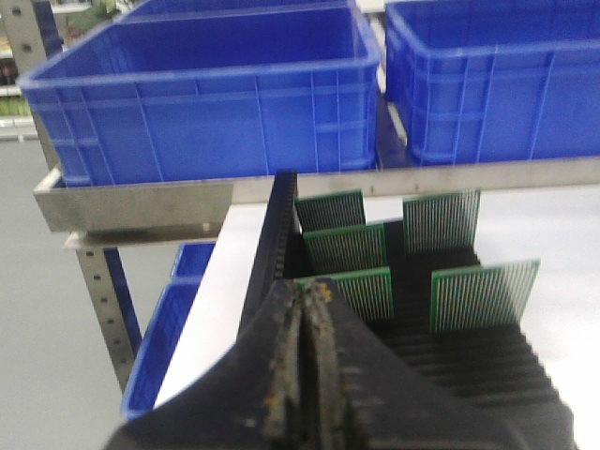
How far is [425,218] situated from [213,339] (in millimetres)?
203

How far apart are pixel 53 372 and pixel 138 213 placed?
3.441ft

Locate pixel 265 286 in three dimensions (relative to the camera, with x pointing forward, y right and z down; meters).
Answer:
(0.282, -0.021, 0.050)

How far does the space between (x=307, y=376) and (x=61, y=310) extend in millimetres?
1822

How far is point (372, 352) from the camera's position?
8.2cm

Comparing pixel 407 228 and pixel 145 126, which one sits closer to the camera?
pixel 407 228

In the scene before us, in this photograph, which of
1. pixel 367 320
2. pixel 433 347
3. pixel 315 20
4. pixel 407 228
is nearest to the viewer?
pixel 433 347

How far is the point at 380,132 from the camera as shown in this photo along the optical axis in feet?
2.25

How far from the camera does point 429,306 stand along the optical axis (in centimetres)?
34.9

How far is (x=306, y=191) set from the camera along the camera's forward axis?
0.61m

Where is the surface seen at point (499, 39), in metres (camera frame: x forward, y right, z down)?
(0.800, 0.343, -0.284)

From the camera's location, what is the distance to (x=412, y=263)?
401mm

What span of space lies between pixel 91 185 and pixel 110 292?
305 mm

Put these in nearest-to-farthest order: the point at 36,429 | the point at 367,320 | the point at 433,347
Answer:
1. the point at 433,347
2. the point at 367,320
3. the point at 36,429

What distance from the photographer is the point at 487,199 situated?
576mm

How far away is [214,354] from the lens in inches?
14.35

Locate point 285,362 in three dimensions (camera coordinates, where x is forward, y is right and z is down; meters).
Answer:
(0.087, -0.003, 0.030)

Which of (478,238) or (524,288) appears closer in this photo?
(524,288)

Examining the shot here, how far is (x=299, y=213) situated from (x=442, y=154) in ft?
0.87

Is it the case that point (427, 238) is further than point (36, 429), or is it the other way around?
point (36, 429)

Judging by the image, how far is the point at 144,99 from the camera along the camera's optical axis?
0.55m

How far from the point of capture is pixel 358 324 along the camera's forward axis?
0.312 feet

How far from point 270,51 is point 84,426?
3.502 ft
